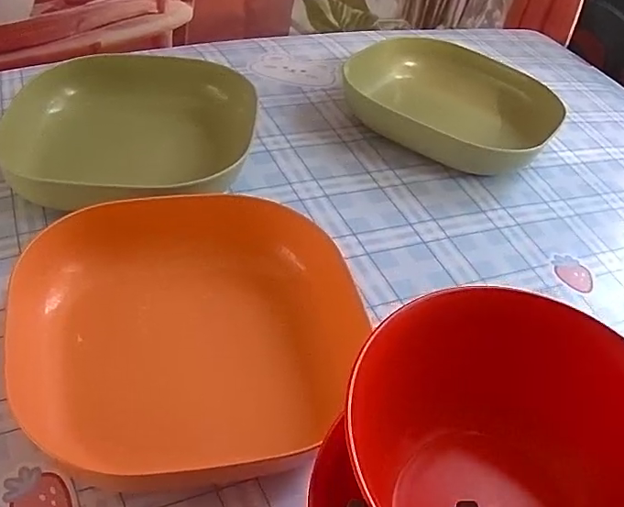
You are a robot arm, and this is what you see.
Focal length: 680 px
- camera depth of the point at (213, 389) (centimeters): 28
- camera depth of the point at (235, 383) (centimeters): 28
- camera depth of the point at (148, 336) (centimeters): 29
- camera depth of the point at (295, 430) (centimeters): 27
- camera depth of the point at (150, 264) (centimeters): 31
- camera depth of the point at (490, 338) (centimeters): 20
